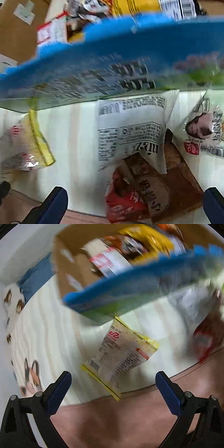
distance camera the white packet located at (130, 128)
20.0 cm
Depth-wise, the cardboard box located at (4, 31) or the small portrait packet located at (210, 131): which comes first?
The small portrait packet
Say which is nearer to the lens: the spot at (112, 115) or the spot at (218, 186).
The spot at (218, 186)
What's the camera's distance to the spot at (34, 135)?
25.7 cm
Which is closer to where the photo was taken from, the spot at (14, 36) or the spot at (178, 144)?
The spot at (178, 144)
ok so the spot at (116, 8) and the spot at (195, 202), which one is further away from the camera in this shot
The spot at (116, 8)
